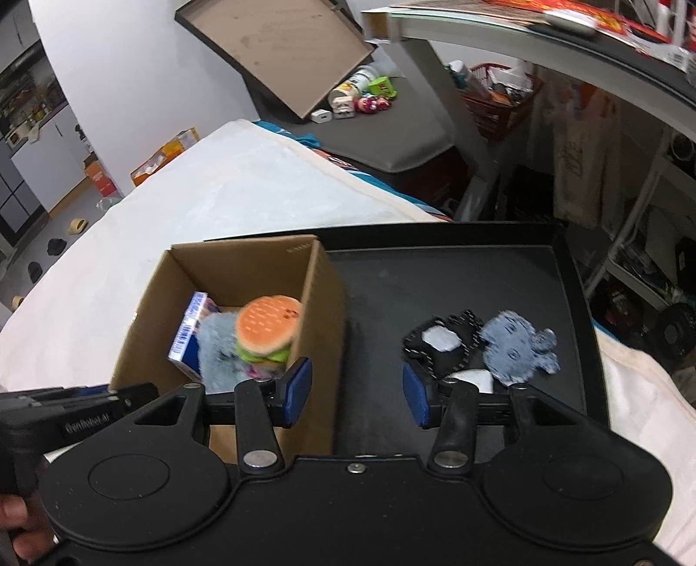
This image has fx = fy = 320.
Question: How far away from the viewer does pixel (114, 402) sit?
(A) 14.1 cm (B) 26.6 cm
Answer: (A)

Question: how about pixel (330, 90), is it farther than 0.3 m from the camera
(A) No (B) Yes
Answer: (B)

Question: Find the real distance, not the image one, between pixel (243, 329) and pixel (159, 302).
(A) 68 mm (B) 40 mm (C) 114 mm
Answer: (C)

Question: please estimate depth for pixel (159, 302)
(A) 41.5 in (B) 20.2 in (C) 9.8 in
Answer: (C)

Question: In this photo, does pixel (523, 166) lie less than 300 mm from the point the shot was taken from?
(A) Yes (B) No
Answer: (B)

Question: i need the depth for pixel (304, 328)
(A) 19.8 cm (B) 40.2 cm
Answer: (A)

